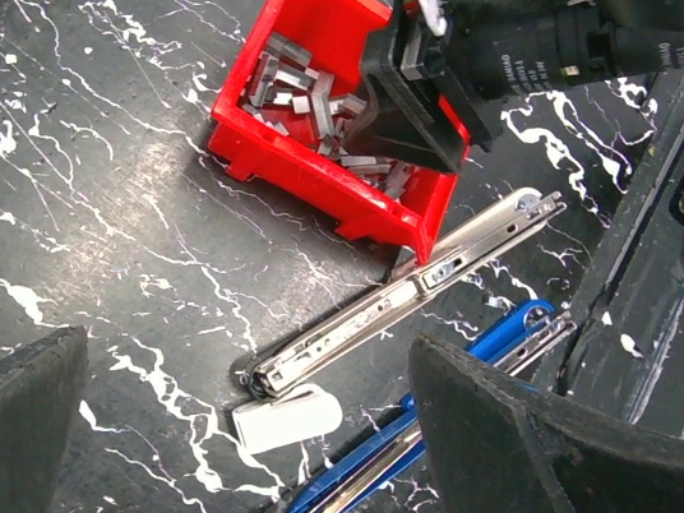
When you look at this photo, can you tell me which of the two, the surface at column 188, row 341 or the surface at column 634, row 59, is positioned farther away from the camera that took it? Answer in a sentence.
Of the surface at column 188, row 341 and the surface at column 634, row 59, the more remote from the camera is the surface at column 188, row 341.

When you look at this photo, can you tell me which of the two, the surface at column 562, row 83 or the surface at column 489, row 460, is positioned farther away from the camera that took it? Answer in a sentence.
Of the surface at column 562, row 83 and the surface at column 489, row 460, the more remote from the camera is the surface at column 562, row 83.

When you look at this photo, can you tell me which of the two, the surface at column 629, row 52 or the surface at column 554, row 156, is positioned farther away from the camera that took it? Answer in a sentence.
Of the surface at column 629, row 52 and the surface at column 554, row 156, the more remote from the camera is the surface at column 554, row 156.

How far off is the surface at column 553, row 179 from whoever took this picture? Answer in a sentence.
Relative to the camera, the surface at column 553, row 179 sits at a depth of 49.9 centimeters.

Distance, the surface at column 489, row 460 to the surface at column 188, row 341? Answer in a sentence.
As the crow flies, the surface at column 489, row 460 to the surface at column 188, row 341 is 28.1 centimeters.

